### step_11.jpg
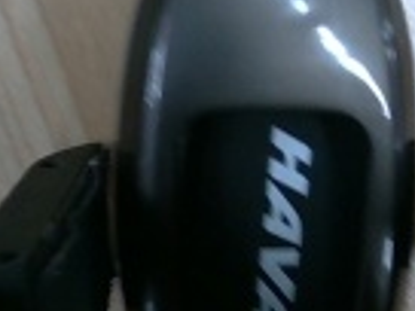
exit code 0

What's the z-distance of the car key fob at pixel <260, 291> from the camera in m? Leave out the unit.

0.086

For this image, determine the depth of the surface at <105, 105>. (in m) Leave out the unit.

0.104

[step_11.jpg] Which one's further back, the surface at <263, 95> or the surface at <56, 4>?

surface at <56, 4>

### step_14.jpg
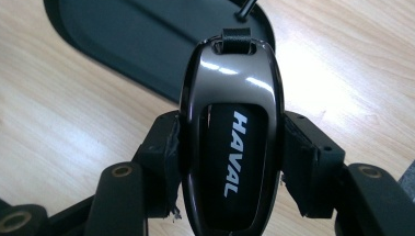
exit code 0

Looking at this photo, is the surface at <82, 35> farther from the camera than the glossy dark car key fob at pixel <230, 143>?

yes

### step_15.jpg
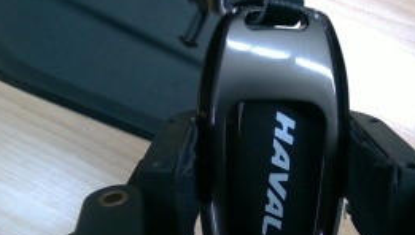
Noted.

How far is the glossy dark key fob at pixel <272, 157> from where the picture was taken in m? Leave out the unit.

0.093

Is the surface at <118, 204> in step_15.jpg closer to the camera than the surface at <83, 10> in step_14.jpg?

yes

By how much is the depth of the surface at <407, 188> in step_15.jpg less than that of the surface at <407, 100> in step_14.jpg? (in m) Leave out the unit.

0.239

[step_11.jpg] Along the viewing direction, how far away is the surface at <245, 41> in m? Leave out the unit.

0.080

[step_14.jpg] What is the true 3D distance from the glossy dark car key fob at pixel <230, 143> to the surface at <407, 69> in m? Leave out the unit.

0.333

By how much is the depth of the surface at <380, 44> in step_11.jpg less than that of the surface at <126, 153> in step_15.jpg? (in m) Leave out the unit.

0.254

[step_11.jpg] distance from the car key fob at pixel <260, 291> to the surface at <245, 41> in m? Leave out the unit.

0.032

